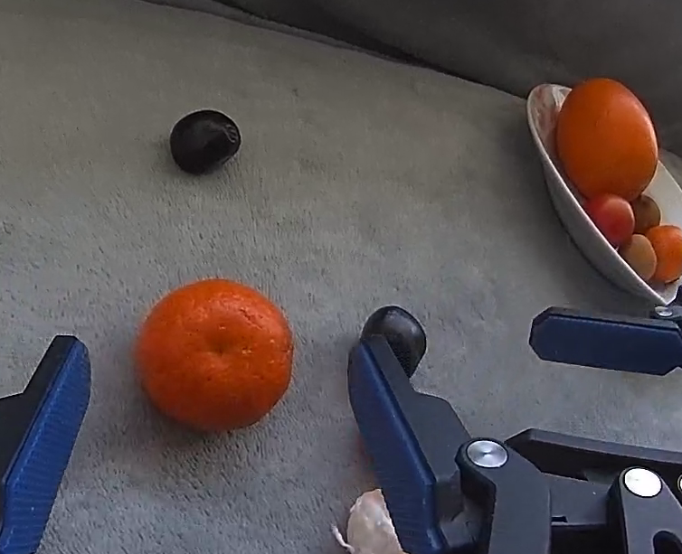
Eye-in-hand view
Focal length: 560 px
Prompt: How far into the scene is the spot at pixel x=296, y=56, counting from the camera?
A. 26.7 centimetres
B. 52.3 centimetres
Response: A

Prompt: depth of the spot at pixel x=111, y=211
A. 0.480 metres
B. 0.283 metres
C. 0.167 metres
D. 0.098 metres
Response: C

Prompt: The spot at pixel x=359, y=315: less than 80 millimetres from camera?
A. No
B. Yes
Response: A

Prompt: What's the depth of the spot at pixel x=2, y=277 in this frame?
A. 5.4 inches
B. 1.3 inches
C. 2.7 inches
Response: A

